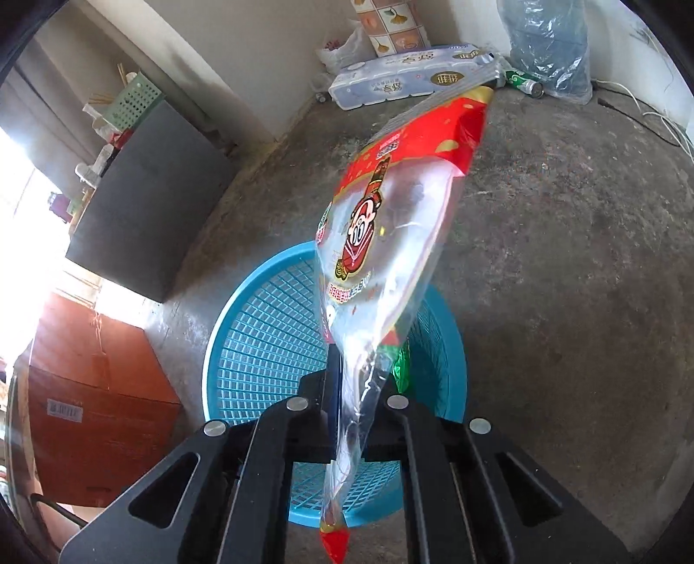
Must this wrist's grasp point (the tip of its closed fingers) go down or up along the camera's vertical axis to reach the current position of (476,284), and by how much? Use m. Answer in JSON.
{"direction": "up", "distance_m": 0.040}

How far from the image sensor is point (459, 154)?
63mm

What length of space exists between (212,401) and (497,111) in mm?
777

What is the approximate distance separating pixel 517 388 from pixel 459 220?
0.285 meters

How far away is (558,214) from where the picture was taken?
0.334m

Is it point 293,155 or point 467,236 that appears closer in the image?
point 467,236

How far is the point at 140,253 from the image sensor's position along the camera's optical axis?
652 millimetres

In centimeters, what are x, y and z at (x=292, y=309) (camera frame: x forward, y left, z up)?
(29.1, 5.8, -2.5)

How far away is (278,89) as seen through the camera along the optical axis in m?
0.704

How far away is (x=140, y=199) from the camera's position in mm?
590

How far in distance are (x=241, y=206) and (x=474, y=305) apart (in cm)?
67.8

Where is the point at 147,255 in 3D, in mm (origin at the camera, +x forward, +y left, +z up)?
(676, 626, 99)

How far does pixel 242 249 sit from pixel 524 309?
2.055ft

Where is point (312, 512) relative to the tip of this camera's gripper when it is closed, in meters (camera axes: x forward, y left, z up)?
(0.027, 0.027, -0.145)

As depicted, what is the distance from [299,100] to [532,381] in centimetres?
103.5

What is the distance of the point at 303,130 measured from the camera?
2.506ft

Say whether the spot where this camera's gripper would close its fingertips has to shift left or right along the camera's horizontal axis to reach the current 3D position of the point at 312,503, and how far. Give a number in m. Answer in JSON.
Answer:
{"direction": "left", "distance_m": 0.028}

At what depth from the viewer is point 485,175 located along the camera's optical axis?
1.395 feet

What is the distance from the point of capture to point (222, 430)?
0.063 metres

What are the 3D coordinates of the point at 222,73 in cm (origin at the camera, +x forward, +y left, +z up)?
(54.2, 36.5, 63.6)

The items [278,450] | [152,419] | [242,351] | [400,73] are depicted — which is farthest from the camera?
[400,73]

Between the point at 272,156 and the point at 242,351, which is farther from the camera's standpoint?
the point at 272,156

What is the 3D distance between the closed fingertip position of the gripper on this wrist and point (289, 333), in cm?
18.3

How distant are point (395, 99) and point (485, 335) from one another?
0.686 meters

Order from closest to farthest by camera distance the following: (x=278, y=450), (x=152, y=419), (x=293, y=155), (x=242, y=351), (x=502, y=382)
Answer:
(x=278, y=450) < (x=242, y=351) < (x=502, y=382) < (x=152, y=419) < (x=293, y=155)

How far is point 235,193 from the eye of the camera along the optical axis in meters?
0.784

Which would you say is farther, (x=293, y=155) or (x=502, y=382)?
(x=293, y=155)
